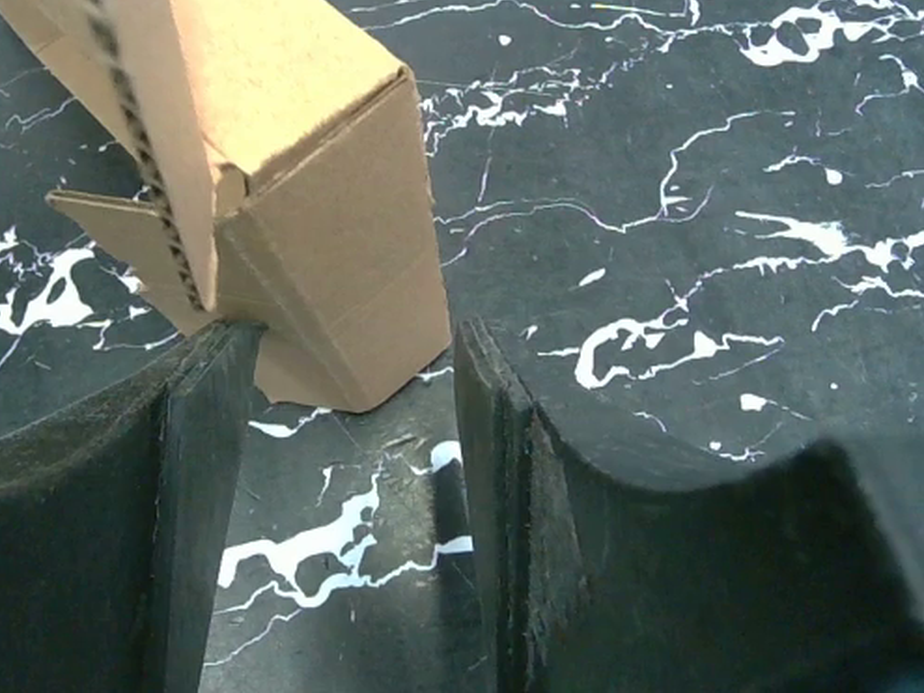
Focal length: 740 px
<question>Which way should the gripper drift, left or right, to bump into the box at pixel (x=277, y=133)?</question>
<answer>left</answer>
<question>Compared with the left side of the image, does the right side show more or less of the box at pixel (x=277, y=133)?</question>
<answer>less</answer>
